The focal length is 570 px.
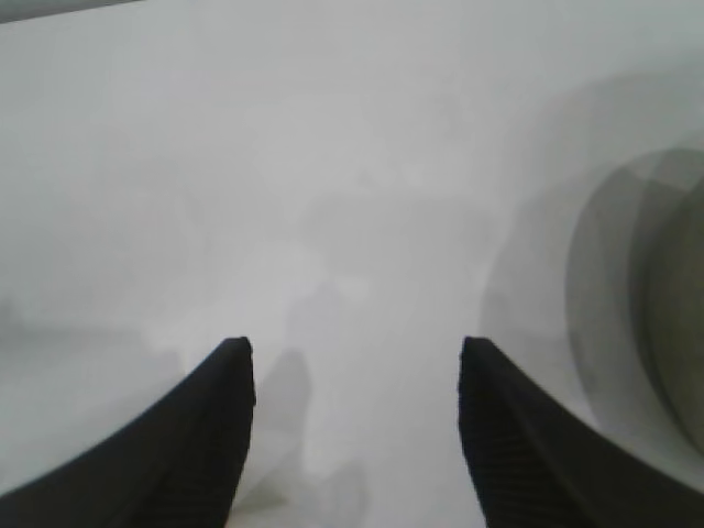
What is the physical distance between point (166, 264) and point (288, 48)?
126mm

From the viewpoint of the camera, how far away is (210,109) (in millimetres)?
261

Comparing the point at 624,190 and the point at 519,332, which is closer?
the point at 519,332

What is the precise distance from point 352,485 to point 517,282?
129 millimetres

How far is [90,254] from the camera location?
22.5 cm

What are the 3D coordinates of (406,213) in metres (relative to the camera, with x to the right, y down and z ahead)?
(0.023, -0.017, 0.280)

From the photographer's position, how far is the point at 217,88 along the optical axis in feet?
0.870

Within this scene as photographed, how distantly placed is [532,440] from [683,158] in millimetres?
336

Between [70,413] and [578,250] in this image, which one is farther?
[578,250]

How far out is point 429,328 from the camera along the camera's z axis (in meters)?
0.266

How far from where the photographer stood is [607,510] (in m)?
0.064

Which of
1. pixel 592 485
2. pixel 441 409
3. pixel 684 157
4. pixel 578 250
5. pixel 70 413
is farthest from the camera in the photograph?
pixel 684 157

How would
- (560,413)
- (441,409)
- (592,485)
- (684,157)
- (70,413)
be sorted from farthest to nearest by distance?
1. (684,157)
2. (441,409)
3. (70,413)
4. (560,413)
5. (592,485)

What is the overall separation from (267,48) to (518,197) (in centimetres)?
15.1

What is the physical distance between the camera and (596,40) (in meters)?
0.365

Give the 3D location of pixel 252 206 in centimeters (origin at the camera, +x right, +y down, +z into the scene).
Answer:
(-4.8, -1.9, 25.4)

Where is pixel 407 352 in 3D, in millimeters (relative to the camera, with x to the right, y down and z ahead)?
(22, 47, 259)

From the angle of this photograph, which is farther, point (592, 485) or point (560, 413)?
point (560, 413)

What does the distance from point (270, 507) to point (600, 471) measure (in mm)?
175

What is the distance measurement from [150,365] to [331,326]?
7.6 centimetres

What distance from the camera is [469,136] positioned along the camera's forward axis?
30.8 centimetres

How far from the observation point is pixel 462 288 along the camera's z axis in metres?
0.278

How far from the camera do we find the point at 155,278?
23.1 centimetres
